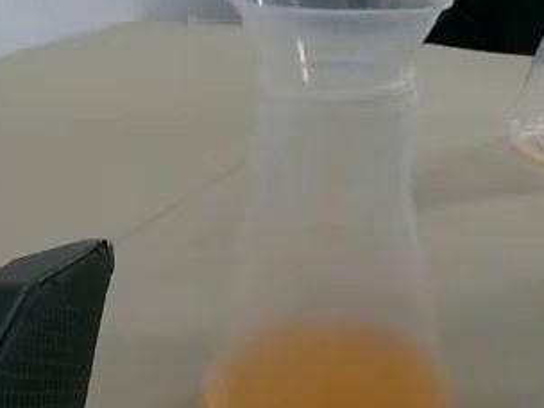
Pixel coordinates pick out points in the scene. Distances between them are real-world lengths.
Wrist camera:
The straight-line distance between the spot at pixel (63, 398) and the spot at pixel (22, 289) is 0.015 metres.
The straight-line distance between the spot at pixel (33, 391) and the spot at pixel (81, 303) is 0.018 metres.
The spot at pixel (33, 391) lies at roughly 0.072 metres from the camera.
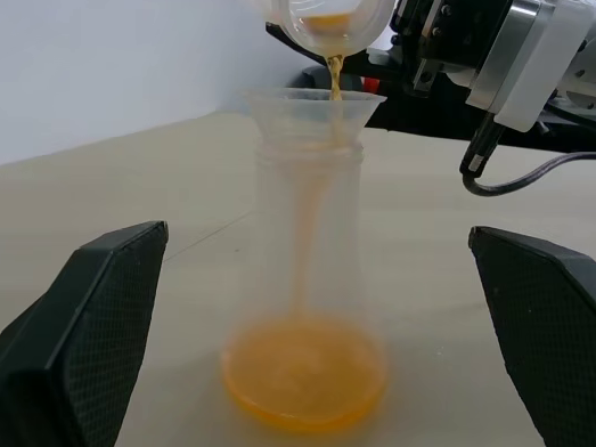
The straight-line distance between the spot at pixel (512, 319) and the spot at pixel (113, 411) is 0.072 metres.
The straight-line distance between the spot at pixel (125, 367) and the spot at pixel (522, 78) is 0.179 metres.
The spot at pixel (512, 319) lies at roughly 0.086 metres from the camera.
